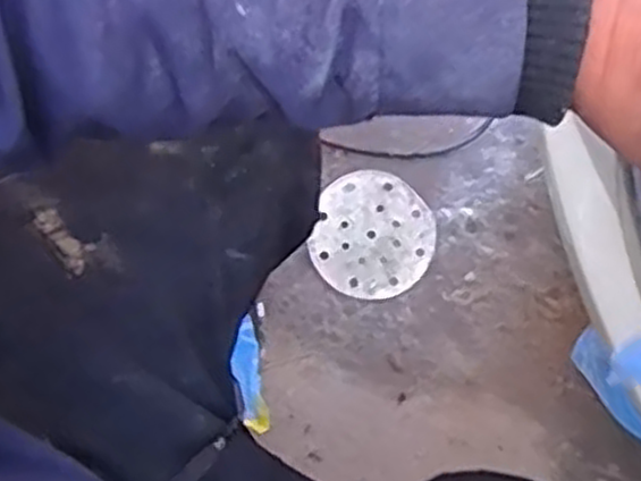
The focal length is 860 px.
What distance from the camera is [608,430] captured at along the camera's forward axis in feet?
2.993

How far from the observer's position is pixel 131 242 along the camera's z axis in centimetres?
46.4

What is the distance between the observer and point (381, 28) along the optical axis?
280 millimetres

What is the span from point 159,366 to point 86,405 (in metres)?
0.044

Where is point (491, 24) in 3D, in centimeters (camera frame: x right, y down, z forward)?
(5.6, -7.0, 27.7)

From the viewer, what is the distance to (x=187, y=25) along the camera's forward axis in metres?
0.279

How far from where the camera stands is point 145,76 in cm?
29.4

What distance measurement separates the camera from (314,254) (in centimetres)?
96.3

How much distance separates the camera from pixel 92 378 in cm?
47.2

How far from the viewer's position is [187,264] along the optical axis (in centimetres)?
47.2

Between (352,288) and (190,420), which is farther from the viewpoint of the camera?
(352,288)

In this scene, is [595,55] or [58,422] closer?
[595,55]

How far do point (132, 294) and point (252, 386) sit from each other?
17.50 inches

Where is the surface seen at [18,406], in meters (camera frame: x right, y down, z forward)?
(-0.166, 0.091, 0.473)

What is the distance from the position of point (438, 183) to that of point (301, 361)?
0.260 m

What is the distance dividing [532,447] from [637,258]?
430mm

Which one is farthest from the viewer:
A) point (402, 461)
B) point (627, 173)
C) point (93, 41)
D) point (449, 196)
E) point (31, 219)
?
point (449, 196)

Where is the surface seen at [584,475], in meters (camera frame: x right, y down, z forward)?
(0.278, 0.248, 0.897)

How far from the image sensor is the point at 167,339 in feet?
1.569

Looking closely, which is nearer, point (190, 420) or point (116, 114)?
point (116, 114)

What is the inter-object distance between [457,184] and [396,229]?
0.092 m

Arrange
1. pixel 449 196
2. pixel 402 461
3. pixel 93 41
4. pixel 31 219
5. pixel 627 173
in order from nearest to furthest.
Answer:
pixel 93 41 < pixel 31 219 < pixel 627 173 < pixel 402 461 < pixel 449 196
